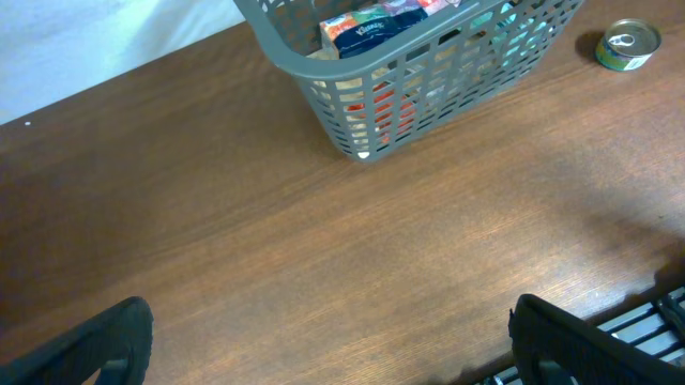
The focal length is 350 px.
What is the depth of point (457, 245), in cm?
48.9
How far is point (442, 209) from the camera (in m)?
0.510
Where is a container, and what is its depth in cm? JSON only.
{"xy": [457, 58], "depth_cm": 37.1}
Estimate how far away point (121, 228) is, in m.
0.569
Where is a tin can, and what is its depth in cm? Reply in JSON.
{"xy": [632, 41], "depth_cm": 53.7}
